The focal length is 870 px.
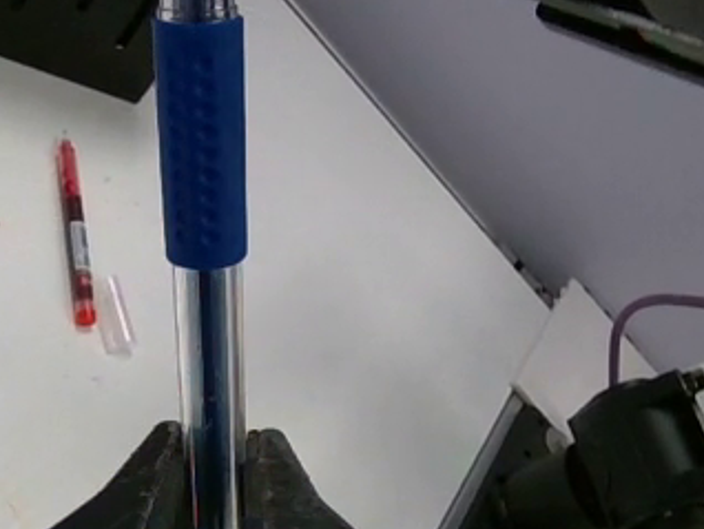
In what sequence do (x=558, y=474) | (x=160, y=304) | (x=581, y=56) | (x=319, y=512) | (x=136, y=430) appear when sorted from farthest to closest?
1. (x=581, y=56)
2. (x=558, y=474)
3. (x=160, y=304)
4. (x=136, y=430)
5. (x=319, y=512)

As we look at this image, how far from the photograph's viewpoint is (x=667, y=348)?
77.8 cm

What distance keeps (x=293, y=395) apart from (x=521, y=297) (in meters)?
0.30

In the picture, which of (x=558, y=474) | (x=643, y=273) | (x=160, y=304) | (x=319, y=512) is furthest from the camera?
(x=643, y=273)

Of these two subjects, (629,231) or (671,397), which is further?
(629,231)

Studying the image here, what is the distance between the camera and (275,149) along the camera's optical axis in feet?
1.99

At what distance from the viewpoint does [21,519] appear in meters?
0.34

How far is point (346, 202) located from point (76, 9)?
9.34 inches

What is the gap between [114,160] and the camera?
49.1 cm

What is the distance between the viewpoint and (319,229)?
0.59 meters

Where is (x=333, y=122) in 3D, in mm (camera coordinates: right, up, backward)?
(-16, 107, -675)

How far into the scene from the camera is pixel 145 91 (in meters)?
0.52

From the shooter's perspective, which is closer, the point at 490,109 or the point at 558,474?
the point at 558,474

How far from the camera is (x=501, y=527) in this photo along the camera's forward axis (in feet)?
1.74

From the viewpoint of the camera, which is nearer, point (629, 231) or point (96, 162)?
point (96, 162)

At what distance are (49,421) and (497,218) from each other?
0.51 metres

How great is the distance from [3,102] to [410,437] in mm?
305

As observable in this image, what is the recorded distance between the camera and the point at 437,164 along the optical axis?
0.80 meters

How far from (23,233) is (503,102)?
0.46 m

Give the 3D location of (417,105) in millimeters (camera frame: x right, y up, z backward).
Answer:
(55, 137, -782)

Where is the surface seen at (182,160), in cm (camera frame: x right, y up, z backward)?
(-2.0, 1.2, -10.1)

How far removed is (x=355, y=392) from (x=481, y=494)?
10.4 cm

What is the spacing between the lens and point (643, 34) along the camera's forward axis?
0.475 feet
